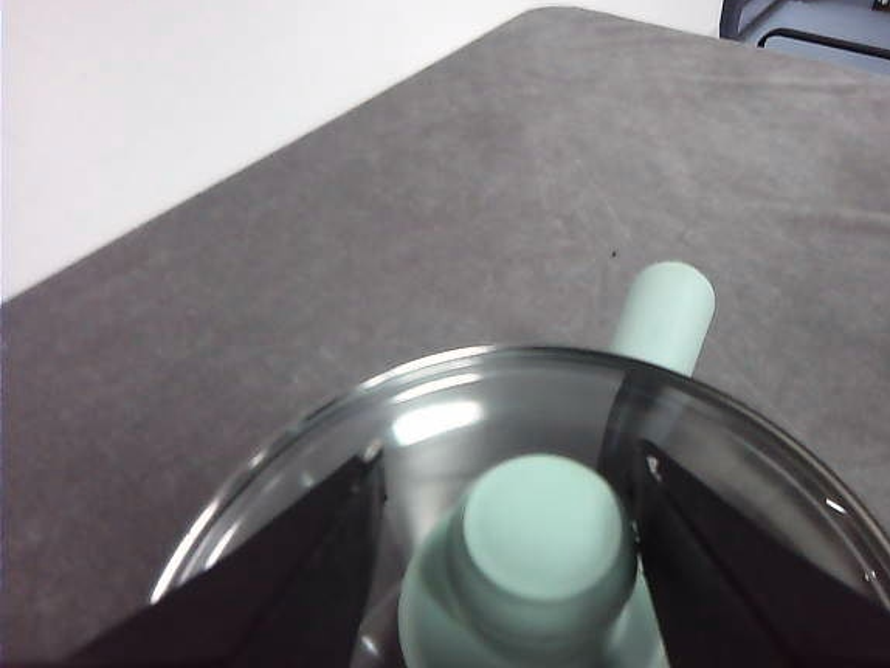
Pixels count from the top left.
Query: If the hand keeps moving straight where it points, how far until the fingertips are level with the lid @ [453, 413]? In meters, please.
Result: 0.070
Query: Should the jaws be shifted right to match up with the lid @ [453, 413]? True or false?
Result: False.
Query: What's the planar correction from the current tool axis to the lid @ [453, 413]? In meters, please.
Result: 0.016 left / 0.030 down
